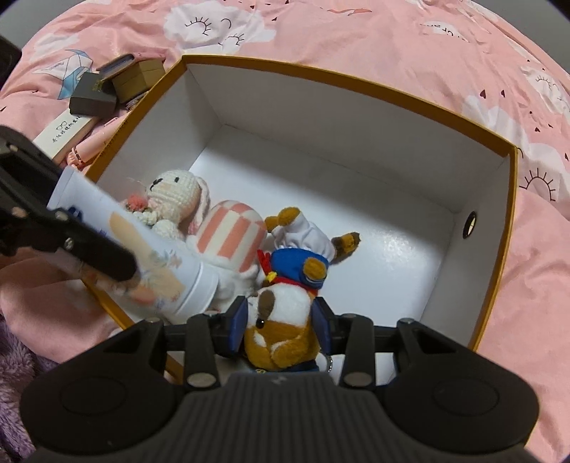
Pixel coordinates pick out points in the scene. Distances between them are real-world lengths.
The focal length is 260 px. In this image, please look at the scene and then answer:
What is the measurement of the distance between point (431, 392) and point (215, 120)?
31.7 cm

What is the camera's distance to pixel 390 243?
0.710 feet

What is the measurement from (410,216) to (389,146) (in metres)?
0.07

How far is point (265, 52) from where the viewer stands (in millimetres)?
263

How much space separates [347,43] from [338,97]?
147 mm

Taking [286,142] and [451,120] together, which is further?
[286,142]

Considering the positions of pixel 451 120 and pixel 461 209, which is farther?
pixel 461 209

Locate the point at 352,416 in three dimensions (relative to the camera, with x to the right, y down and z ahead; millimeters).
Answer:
(14, 34, 43)

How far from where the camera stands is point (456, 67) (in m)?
0.23

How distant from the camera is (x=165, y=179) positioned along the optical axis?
220 mm

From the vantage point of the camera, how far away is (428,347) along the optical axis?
7.1 cm

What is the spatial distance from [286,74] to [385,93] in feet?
0.25

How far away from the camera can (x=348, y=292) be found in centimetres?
21.2

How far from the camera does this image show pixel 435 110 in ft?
0.44

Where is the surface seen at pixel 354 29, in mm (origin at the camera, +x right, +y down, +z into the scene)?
(93, -263, 248)

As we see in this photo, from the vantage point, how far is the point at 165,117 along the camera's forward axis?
230mm

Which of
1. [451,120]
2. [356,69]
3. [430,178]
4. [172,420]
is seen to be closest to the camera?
[172,420]
